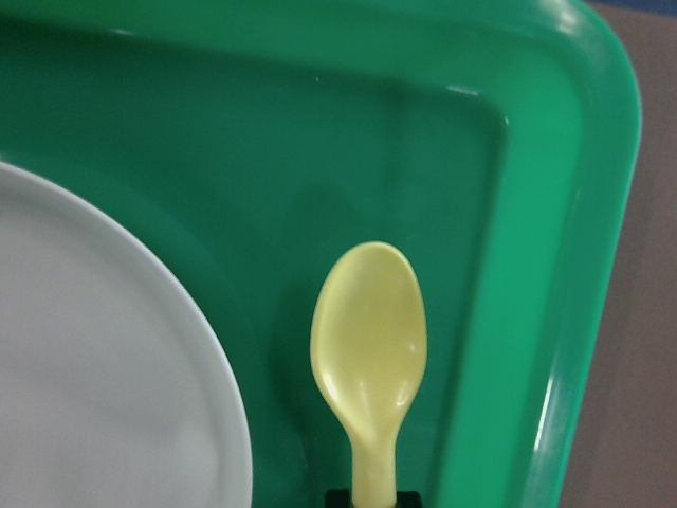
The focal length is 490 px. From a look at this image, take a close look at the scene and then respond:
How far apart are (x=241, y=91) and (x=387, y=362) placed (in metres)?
0.10

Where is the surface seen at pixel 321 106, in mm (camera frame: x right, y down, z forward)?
(-6, -48, 156)

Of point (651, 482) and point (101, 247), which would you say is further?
point (651, 482)

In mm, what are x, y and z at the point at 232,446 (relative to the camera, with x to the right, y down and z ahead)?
(-34, 59, 154)

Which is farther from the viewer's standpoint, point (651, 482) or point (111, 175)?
point (651, 482)

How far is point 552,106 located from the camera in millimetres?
160

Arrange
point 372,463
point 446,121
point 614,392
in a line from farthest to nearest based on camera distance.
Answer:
1. point 614,392
2. point 446,121
3. point 372,463

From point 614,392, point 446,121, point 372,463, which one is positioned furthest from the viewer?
point 614,392

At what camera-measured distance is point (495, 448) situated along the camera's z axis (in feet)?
0.58

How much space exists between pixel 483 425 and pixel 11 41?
198mm

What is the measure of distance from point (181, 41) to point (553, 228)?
134 mm

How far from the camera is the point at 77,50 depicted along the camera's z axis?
0.15 meters

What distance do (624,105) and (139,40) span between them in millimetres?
154

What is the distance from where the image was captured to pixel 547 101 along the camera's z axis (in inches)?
6.30

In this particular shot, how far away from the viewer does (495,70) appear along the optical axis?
0.514 feet

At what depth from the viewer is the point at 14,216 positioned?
0.487ft

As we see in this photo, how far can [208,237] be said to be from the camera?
0.16 m

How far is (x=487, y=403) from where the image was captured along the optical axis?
17.5cm

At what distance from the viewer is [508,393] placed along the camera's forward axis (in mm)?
175

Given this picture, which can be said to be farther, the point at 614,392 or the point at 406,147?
the point at 614,392

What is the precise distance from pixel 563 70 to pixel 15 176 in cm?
16.9

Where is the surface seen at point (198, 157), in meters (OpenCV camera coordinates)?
(-0.044, -0.031, 0.155)

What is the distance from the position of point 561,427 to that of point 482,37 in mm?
135
